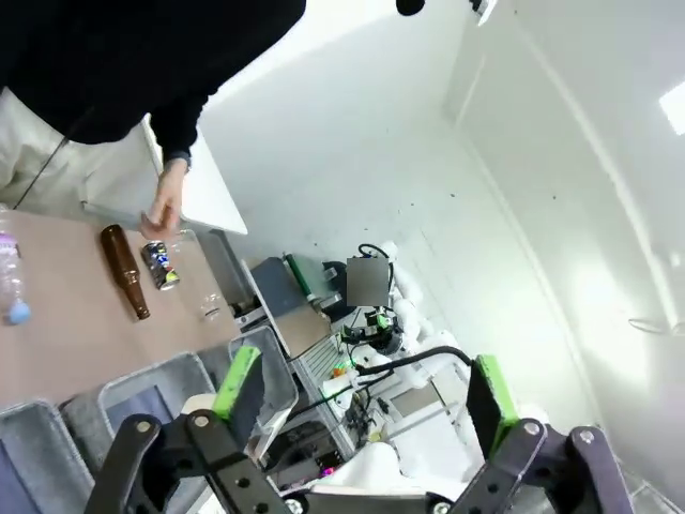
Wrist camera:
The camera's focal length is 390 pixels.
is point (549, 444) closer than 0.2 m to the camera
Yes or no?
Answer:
yes
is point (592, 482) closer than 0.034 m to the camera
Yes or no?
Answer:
no
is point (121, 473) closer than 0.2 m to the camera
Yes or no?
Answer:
yes
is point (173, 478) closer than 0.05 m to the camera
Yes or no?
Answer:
no
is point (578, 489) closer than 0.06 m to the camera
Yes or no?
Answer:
no
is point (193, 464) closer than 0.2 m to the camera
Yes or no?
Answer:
yes
